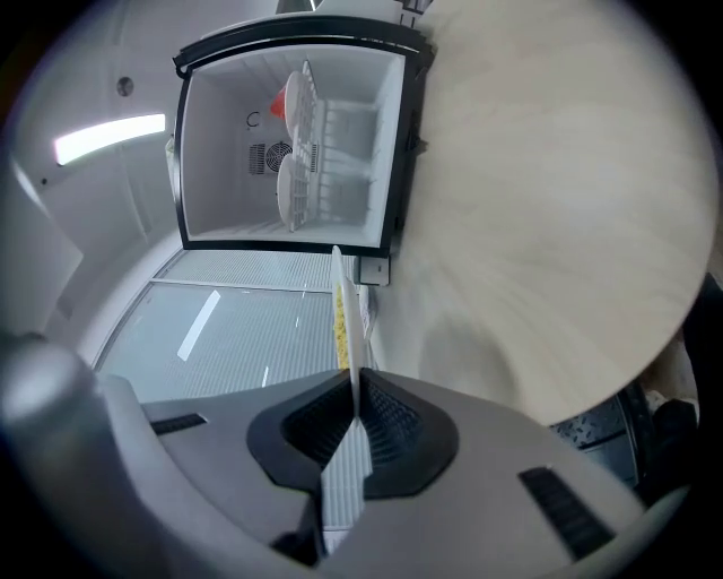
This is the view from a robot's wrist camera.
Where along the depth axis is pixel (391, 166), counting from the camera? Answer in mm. Roughly 260mm.
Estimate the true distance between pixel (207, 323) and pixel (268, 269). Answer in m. Around 0.521m, point to point.
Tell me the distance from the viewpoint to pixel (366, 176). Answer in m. 0.430m.
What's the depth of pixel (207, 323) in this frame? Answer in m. The camera is 0.738m from pixel (207, 323).
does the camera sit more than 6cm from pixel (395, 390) Yep.
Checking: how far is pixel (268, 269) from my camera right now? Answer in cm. Maybe 109.3cm.
